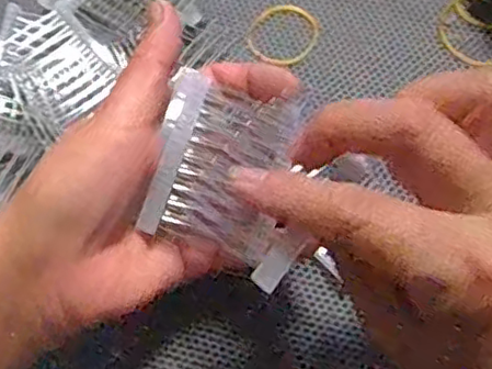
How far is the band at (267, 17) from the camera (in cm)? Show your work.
Opposite edges: (246, 35), (320, 34)
Real size ~ 3.7 cm
Apparent size = sqrt((320 - 246)**2 + (35 - 34)**2) = 74 px
Focal length ~ 690 px
Distance = focal length * real size / apparent size = 690 * 3.7 / 74 = 34.5 cm
